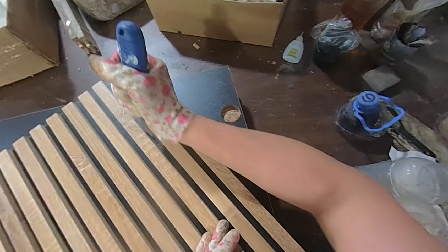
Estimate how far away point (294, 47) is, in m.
0.469
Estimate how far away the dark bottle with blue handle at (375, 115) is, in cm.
37.5
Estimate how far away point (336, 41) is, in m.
0.396
